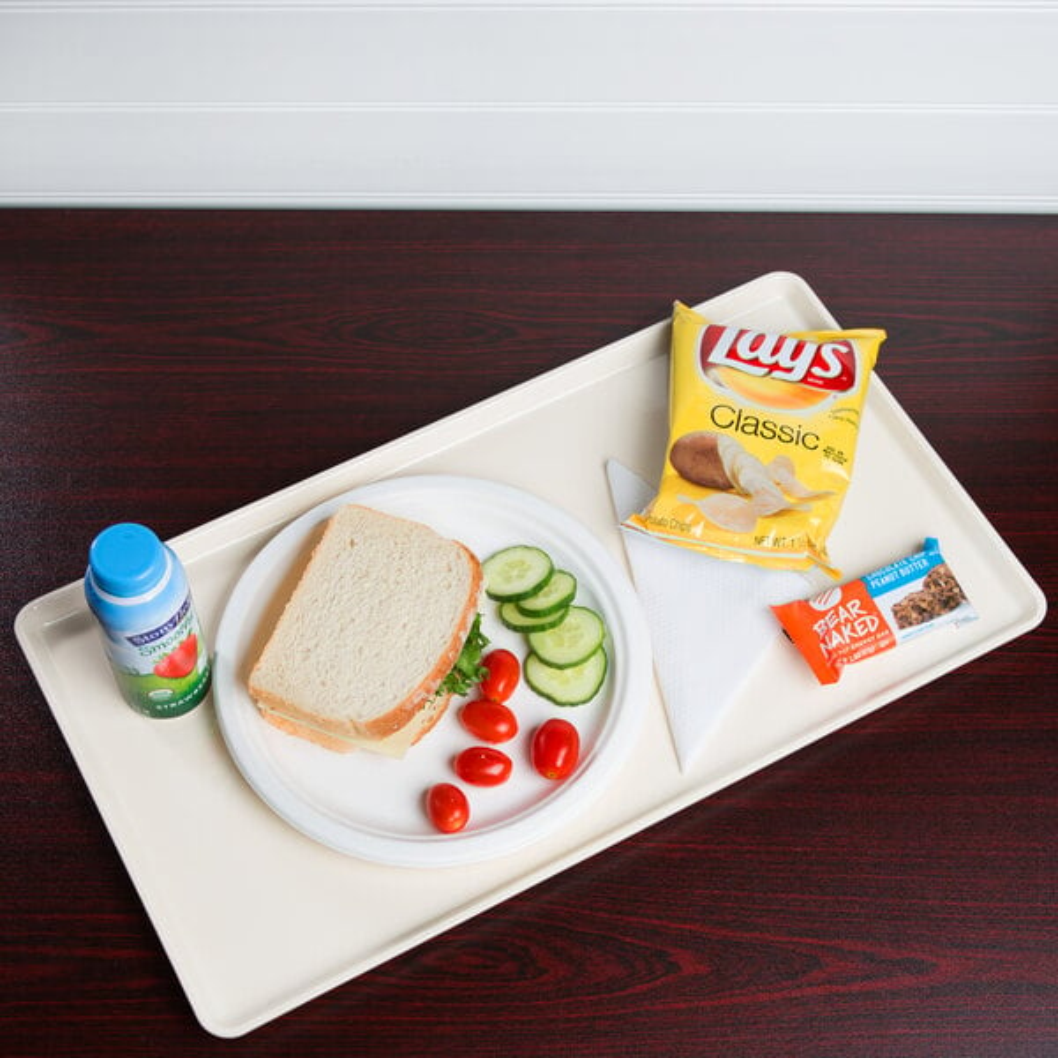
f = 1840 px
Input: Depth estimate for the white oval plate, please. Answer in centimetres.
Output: Its depth is about 97.2 cm.
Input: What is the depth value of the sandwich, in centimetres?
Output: 99.0 cm from the camera.
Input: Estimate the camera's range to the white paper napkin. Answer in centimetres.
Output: Maybe 103.2 cm.
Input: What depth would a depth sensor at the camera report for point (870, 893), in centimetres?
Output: About 95.8 cm from the camera.
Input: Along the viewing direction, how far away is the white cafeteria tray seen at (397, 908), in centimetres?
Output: 93.7 cm, roughly.
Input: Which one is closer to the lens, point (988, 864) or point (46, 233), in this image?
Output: Looks like point (988, 864).
